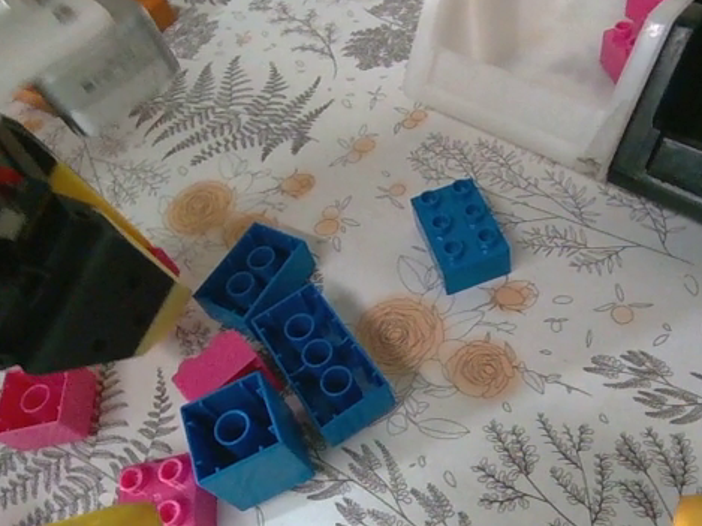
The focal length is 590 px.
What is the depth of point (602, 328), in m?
0.249
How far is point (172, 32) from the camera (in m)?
0.437
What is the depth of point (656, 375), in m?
0.234
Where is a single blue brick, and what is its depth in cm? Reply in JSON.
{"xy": [460, 233], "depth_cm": 26.5}
